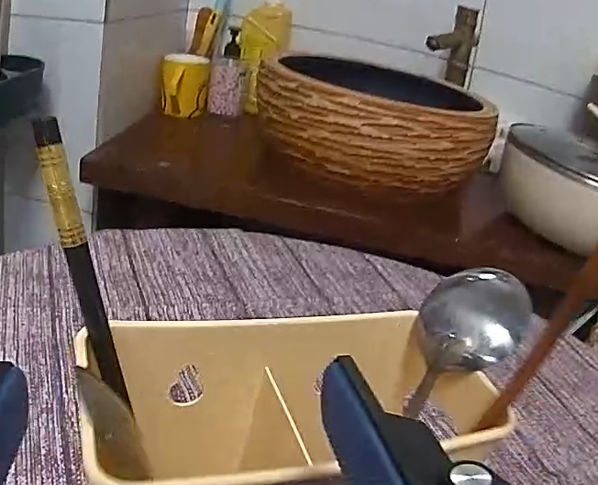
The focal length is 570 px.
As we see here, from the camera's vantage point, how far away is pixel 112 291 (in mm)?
452

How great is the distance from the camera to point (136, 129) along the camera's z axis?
2.842 ft

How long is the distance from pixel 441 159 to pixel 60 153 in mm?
640

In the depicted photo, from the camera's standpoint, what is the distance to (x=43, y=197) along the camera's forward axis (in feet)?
2.70

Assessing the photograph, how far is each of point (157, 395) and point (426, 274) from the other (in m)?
0.45

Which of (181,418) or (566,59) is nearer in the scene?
(181,418)

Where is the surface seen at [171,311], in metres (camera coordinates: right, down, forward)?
(-0.103, 0.056, 0.446)

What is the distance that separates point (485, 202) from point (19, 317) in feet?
2.32

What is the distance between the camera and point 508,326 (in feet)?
0.67

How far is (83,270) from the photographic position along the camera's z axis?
0.541 ft

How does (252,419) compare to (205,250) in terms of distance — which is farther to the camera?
(205,250)

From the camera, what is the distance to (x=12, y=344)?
35.7cm

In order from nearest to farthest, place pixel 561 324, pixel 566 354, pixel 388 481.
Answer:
pixel 388 481, pixel 561 324, pixel 566 354

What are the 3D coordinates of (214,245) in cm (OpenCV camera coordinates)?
(-8.5, 0.3, 56.1)

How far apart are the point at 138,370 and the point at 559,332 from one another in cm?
14.5

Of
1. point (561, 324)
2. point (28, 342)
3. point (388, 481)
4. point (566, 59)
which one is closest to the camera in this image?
point (388, 481)

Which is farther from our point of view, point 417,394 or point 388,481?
point 417,394

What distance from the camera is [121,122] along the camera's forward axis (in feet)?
2.77

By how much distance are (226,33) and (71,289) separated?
2.490 feet

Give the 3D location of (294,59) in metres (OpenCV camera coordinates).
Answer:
(0.001, -0.308, 0.920)

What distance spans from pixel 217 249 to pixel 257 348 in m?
0.36

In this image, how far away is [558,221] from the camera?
715 millimetres

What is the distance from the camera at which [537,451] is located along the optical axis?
38.5 centimetres
